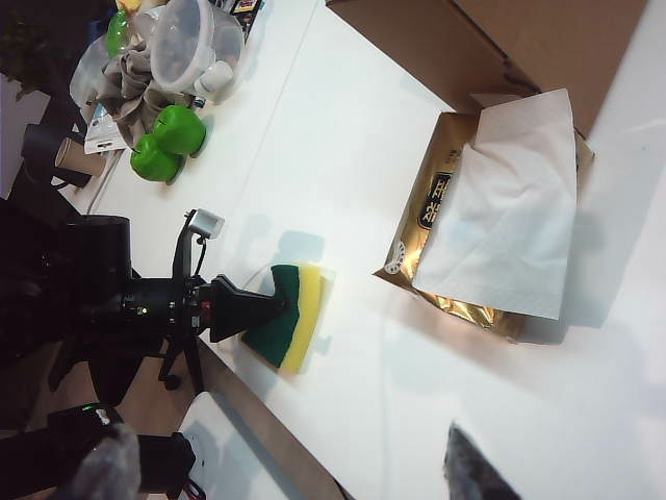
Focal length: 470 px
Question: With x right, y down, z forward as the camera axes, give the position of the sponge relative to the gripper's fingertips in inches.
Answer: [-2.0, 2.3, 15.5]

